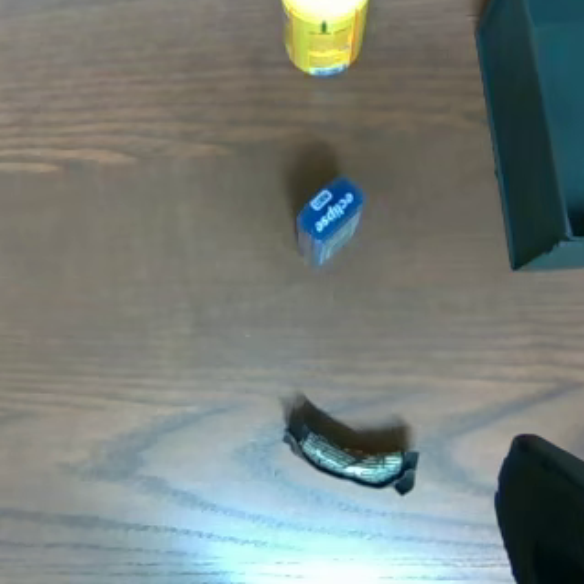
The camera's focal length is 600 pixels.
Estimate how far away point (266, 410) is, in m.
0.395
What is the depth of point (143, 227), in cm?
43.6
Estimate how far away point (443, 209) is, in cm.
40.9
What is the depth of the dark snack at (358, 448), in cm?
34.9
